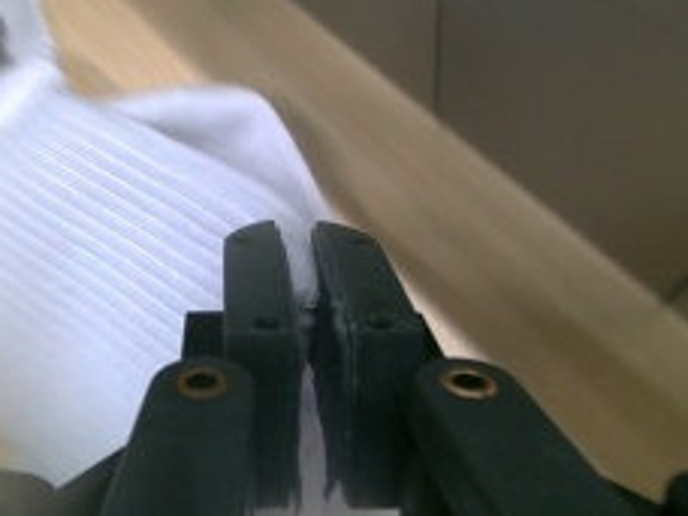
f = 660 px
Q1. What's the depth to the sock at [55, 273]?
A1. 13.4 cm

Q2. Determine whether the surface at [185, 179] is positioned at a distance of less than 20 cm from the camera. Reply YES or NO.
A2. YES

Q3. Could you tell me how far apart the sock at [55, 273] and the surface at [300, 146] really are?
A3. 6.3 cm

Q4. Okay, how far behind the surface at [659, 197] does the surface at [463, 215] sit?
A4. 3.5 cm

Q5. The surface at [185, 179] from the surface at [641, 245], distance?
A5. 8.8 cm

